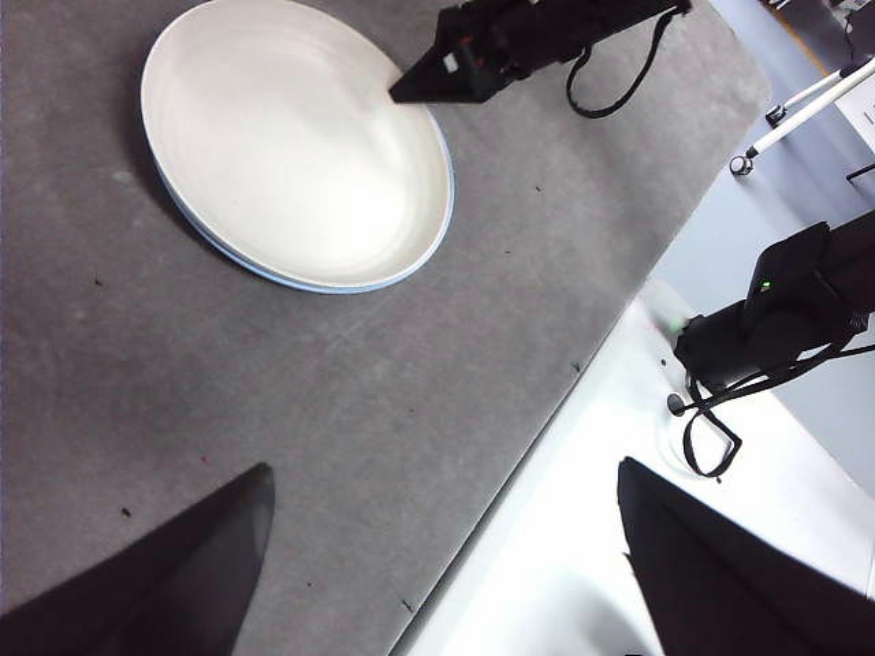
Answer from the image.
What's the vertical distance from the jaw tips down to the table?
24.2 cm
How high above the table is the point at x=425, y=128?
1.6 cm
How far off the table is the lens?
35.1 cm
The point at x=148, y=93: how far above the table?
1.9 cm
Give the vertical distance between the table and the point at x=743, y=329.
6.3 cm
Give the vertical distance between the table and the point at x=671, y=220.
0.0 cm
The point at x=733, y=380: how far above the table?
2.8 cm
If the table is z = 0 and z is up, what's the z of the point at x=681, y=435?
0.0 cm
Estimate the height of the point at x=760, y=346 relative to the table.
7.1 cm
